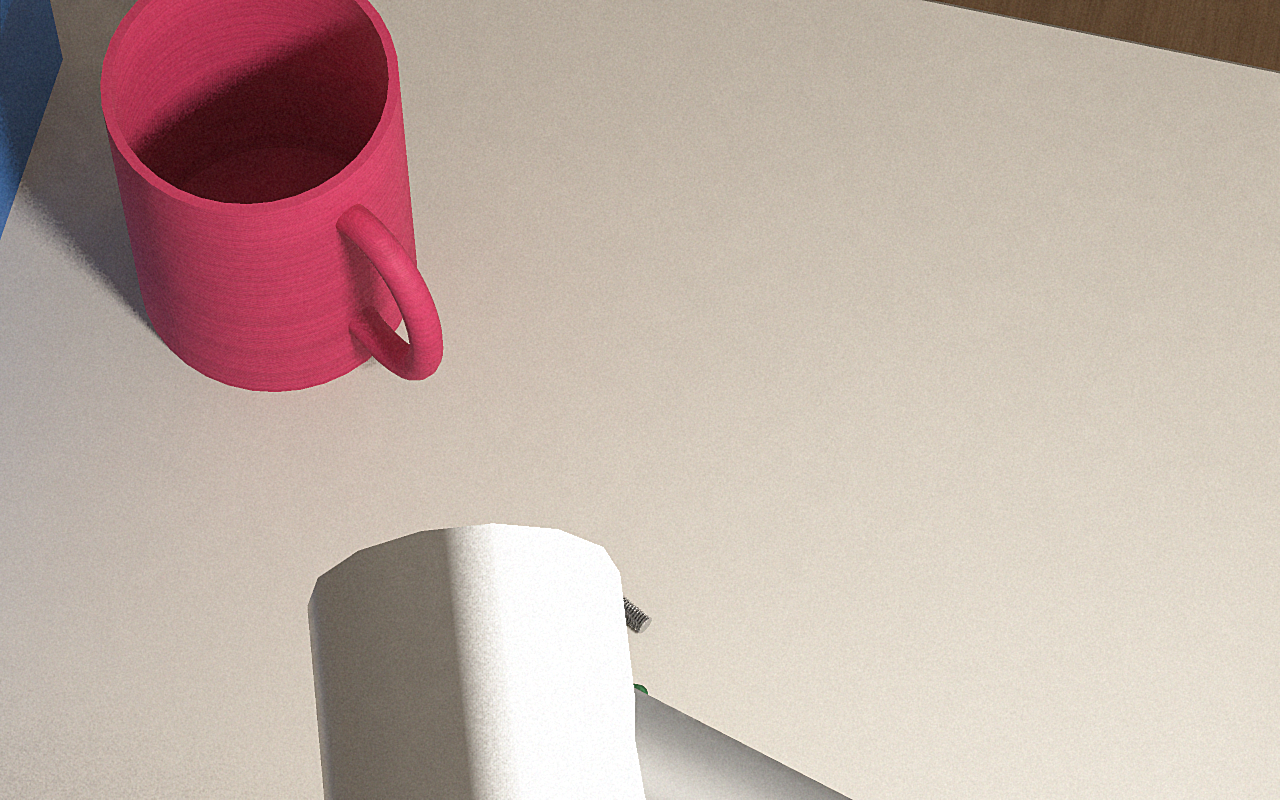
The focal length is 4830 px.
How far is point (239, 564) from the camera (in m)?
1.429
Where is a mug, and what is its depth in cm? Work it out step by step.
Position in the image: (264, 140)
Edge pixels: (125, 215), (407, 169)
Size in the image = √((407 − 125)² + (215 − 169)²) = 286 px
Actual size ≈ 8.2 cm
Distance from the camera = focal length × actual size / size in the image = 4830 × 8.2 / 286 = 138.5 cm
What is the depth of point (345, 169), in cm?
135.6
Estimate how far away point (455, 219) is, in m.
1.479
